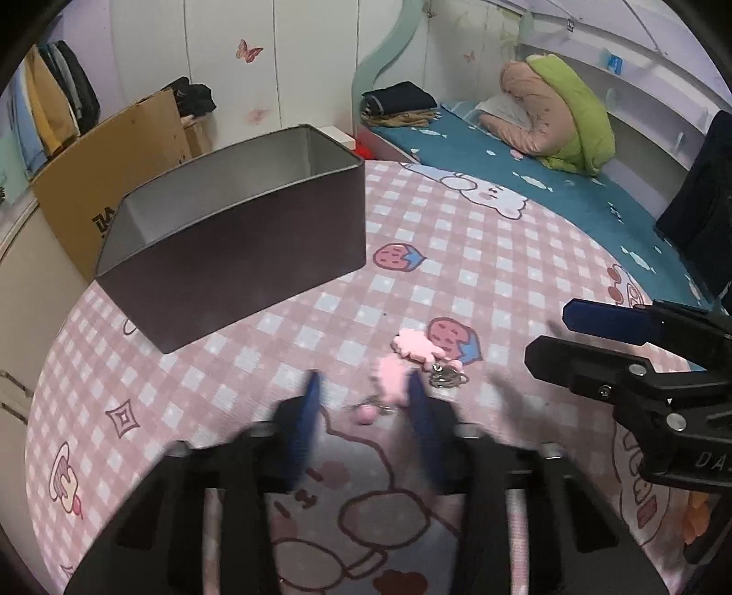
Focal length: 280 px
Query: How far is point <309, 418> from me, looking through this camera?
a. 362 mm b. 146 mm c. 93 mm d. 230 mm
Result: c.
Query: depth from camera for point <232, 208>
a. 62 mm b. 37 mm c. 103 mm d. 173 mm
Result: c.
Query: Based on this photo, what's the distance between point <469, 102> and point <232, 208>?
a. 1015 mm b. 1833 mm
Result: b.
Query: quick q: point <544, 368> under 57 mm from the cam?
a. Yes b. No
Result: b.
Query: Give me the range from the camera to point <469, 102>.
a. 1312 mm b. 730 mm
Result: a.
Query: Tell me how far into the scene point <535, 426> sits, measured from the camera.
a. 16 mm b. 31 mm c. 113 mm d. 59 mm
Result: c.
